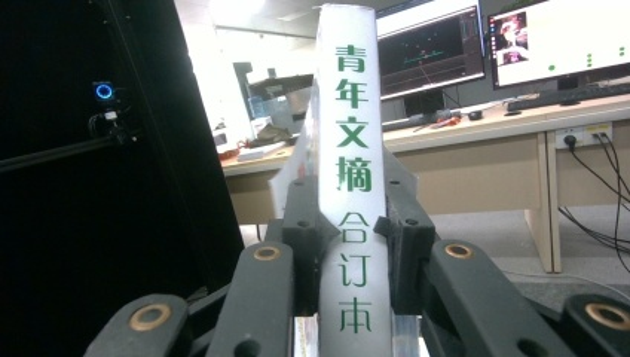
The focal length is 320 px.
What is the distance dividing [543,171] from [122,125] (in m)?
1.792

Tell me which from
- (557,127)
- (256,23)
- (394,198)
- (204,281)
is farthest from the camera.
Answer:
(256,23)

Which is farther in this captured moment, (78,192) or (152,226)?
(152,226)

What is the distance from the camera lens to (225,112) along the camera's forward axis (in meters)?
4.912

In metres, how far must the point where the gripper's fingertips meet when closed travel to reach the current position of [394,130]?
1.652

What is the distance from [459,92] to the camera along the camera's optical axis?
6.169 feet

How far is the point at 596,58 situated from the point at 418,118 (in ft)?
2.560

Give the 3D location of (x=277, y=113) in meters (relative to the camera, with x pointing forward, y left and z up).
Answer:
(5.180, 0.605, 1.048)

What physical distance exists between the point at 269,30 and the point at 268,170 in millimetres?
4183

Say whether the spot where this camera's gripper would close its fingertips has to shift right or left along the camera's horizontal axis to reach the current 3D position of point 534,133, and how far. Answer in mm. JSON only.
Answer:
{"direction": "right", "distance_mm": 870}

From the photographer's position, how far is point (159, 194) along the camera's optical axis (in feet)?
5.249

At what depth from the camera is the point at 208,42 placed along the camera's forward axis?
4669 millimetres

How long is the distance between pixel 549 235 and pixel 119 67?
2063 mm

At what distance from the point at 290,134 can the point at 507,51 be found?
1.271 m

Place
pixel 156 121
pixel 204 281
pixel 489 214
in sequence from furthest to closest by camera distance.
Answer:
pixel 489 214, pixel 204 281, pixel 156 121

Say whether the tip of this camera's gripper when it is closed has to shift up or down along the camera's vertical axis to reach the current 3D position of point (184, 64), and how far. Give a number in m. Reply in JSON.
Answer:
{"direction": "up", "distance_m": 0.507}

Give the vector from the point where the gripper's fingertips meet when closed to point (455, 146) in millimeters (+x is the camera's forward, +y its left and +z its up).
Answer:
(1300, -607, 150)

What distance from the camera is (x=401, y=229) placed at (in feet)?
0.257

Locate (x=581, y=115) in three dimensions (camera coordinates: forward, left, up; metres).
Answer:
(1.201, -1.000, 0.240)

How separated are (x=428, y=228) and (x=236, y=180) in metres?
1.933

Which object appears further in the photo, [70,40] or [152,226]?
[152,226]

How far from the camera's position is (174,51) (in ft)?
4.585

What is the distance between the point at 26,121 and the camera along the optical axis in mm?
1162

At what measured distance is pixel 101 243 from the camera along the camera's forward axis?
1.358m

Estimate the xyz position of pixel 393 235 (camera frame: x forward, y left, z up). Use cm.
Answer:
(8.4, -2.0, -1.5)

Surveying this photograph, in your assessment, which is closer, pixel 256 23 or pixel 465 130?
pixel 465 130

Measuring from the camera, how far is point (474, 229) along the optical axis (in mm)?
2004
